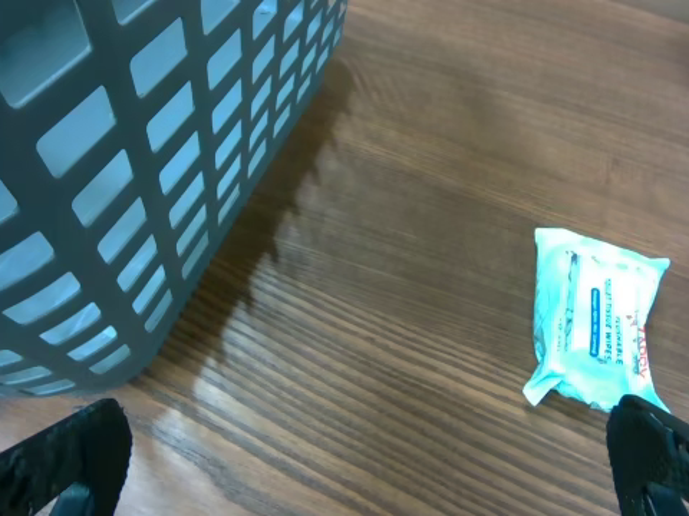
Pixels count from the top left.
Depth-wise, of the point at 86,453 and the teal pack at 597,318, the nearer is the point at 86,453.
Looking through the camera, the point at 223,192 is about 24 cm away.
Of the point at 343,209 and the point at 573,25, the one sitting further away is the point at 573,25.
